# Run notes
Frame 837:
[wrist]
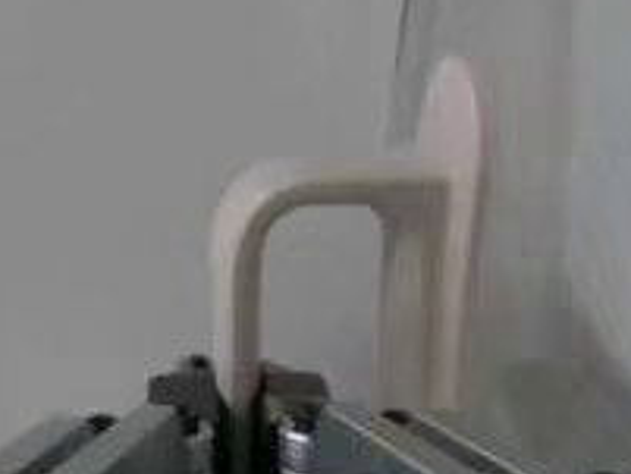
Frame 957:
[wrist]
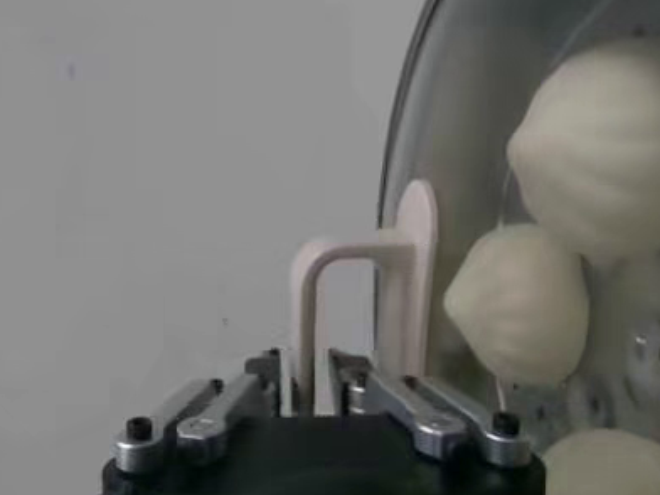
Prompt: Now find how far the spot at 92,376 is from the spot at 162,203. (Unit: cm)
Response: Roughly 17.8 centimetres.

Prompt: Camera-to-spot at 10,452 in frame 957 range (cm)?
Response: Roughly 50.6 centimetres.

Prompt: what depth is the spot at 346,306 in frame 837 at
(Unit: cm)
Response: Roughly 67.6 centimetres.

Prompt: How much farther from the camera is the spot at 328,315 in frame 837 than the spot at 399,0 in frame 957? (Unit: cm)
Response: 18.4 centimetres.

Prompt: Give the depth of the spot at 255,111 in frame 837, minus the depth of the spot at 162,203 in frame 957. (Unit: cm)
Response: 12.7 centimetres.

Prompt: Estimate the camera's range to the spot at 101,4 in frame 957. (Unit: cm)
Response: Roughly 45.5 centimetres.

